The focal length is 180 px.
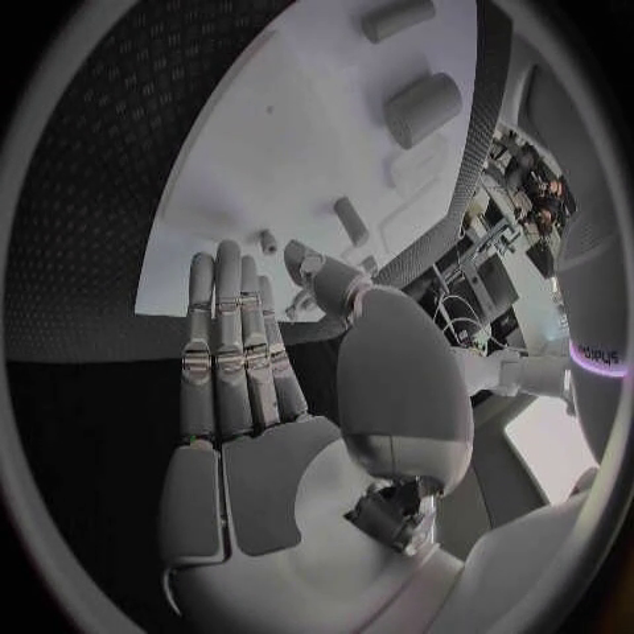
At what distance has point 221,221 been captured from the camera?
114mm

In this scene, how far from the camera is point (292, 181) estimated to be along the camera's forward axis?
0.393ft

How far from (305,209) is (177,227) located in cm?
10.7

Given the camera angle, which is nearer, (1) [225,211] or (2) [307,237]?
(1) [225,211]

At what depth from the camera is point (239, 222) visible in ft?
0.411

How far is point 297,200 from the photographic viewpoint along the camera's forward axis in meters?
0.137

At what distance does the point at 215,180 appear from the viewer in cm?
8.9

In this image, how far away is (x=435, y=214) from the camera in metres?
0.279

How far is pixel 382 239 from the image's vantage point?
0.267 metres

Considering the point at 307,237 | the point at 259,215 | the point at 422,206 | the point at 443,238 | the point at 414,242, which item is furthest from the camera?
the point at 443,238

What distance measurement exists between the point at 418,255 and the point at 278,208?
0.461 metres

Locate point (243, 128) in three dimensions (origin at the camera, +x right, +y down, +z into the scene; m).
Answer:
(-0.040, -0.087, 0.076)

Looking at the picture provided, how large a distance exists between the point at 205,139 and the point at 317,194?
99 mm

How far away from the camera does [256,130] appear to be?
0.261 feet

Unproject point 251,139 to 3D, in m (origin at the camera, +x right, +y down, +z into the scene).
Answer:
(-0.037, -0.085, 0.082)

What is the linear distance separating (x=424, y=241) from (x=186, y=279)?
48.1 cm

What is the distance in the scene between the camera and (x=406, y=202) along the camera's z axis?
20.8 centimetres

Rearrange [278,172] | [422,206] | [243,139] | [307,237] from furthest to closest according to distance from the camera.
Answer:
[422,206]
[307,237]
[278,172]
[243,139]

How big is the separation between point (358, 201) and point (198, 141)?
0.516ft

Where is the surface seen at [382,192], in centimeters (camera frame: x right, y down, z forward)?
(8.0, -11.4, 17.6)

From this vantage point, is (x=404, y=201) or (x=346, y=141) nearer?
(x=346, y=141)

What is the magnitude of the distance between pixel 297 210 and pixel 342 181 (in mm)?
47

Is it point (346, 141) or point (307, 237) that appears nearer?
point (346, 141)
